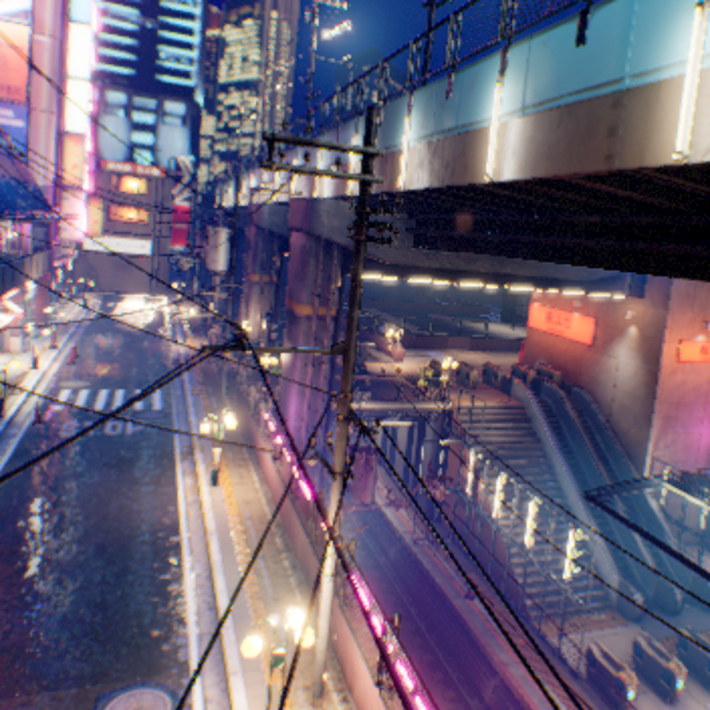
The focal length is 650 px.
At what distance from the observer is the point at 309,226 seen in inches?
960

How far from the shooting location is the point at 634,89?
8.27 m

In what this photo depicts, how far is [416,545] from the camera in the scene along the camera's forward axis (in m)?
30.8

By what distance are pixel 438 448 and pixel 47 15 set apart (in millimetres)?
34931

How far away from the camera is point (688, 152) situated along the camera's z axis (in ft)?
23.9

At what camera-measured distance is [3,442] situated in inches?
933

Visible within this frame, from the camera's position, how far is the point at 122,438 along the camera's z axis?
24929 millimetres

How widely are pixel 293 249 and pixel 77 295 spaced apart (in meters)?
42.3

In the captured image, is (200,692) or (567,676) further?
(567,676)

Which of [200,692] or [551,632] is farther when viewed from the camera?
[551,632]

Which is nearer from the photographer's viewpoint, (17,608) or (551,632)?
(17,608)

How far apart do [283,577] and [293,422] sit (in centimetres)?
1100

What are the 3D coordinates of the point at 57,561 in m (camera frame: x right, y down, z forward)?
(-6.76, 4.71, 16.30)

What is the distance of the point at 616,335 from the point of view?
32.6 m

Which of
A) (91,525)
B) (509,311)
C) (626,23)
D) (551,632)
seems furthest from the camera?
(509,311)

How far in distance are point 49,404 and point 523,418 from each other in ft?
70.5

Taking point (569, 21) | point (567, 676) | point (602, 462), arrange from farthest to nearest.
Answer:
point (602, 462), point (567, 676), point (569, 21)

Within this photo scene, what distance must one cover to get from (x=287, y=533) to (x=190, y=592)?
312 centimetres

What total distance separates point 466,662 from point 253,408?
12.2 meters

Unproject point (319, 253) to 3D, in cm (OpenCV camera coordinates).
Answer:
(-122, -398, 2477)

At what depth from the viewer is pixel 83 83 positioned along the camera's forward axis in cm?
4293

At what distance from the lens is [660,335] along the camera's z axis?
29531 mm

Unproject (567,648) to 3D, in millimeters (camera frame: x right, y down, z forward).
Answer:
(7850, 10574, 23519)
